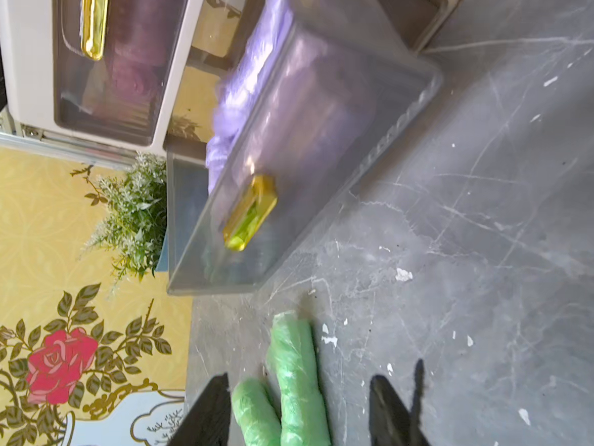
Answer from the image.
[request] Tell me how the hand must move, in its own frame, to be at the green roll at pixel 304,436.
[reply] right 0.4 inches, down 6.9 inches, forward 3.7 inches
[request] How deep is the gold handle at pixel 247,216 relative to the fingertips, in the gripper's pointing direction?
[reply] 3.7 inches
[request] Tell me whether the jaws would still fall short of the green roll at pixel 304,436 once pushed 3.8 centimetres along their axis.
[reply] yes
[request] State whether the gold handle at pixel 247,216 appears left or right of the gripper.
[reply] left
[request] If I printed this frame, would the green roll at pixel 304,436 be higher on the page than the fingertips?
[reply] no
